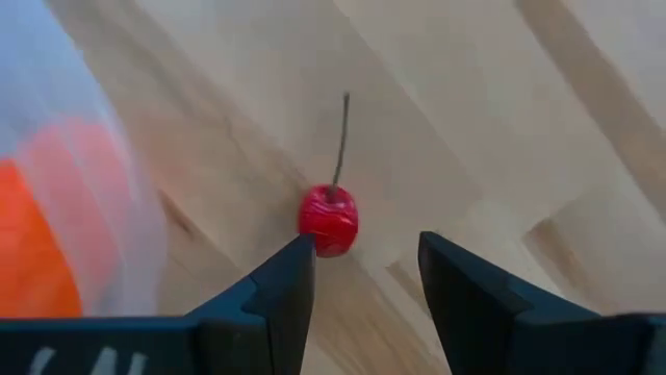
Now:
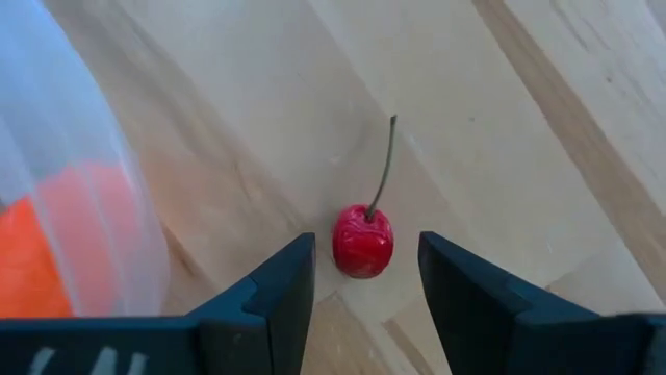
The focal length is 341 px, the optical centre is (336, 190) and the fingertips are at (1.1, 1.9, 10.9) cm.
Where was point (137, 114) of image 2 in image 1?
[122, 76]
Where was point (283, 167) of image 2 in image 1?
[275, 123]
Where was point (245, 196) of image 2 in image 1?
[239, 154]
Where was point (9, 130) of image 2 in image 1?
out of view
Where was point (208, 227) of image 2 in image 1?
[204, 188]
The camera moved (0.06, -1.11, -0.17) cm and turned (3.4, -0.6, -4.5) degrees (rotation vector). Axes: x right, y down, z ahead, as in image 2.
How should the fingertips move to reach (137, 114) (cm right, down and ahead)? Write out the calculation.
In image 1: (122, 76)
Lens distortion: small
With the camera's turn undone = (122, 76) rotated by (-3.4, 0.6, 4.5) degrees = (140, 83)
Parallax in y = 83 - 114 = -31 px
Pixels from centre = 83 - 190 = -107 px
Depth = (focal length * move down - pixels from centre * move ahead) / parallax = (341 * (-1.11) - (-107) * (-0.17)) / (-31) = (-378.51 - 18.19) / (-31) = -396.7 / (-31) = 12.8 cm
Right of the camera = (x - centre x) * depth / focal length = (137 - 336) * 12.8 / 341 = -7.5 cm
Down from the camera = (y - centre y) * depth / focal length = (114 - 190) * 12.8 / 341 = -2.9 cm
Offset = (right, down, depth) - fingertips = (-7.5, -2.9, 12.8) - (1.1, 1.9, 10.9) = (-8.6, -4.8, 1.9) cm
Between the fingers? no
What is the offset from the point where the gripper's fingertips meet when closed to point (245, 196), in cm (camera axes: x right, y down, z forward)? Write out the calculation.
In image 1: (239, 154)
Lens distortion: small
With the camera's turn undone = (239, 154) rotated by (-3.4, 0.6, 4.5) degrees = (246, 167)
Parallax in y = 167 - 196 = -29 px
Pixels from centre = 167 - 190 = -23 px
Depth = (focal length * move down - pixels from centre * move ahead) / parallax = (341 * (-1.11) - (-23) * (-0.17)) / (-29) = (-378.51 - 3.91) / (-29) = -382.42 / (-29) = 13.2 cm
Right of the camera = (x - centre x) * depth / focal length = (245 - 336) * 13.2 / 341 = -3.5 cm
Down from the camera = (y - centre y) * depth / focal length = (196 - 190) * 13.2 / 341 = 0.2 cm
Offset = (right, down, depth) - fingertips = (-3.5, 0.2, 13.2) - (1.1, 1.9, 10.9) = (-4.6, -1.7, 2.3) cm
Between the fingers? no
